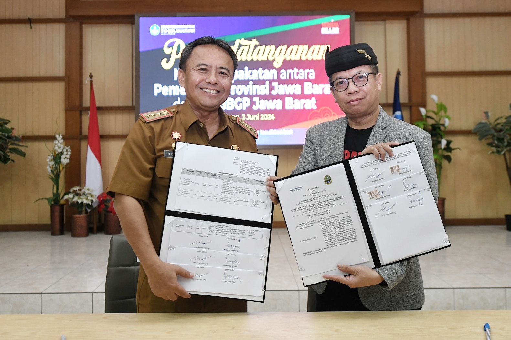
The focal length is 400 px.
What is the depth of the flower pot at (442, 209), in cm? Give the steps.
Endpoints: (443, 197), (444, 226)
True size ≈ 36.8 cm
Apparent size = sqrt((444 - 443)^2 + (226 - 197)^2) = 29 px
Depth = focal length * true size / apparent size = 400 * 36.8 / 29 = 507.6 cm
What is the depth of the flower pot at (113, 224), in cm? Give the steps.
Endpoints: (111, 212), (111, 234)
True size ≈ 27.9 cm
Apparent size = 234 - 212 = 22 px
Depth = focal length * true size / apparent size = 400 * 27.9 / 22 = 507.3 cm
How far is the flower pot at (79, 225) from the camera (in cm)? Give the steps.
Endpoints: (79, 214), (79, 237)
True size ≈ 29.0 cm
Apparent size = 237 - 214 = 23 px
Depth = focal length * true size / apparent size = 400 * 29.0 / 23 = 504.3 cm
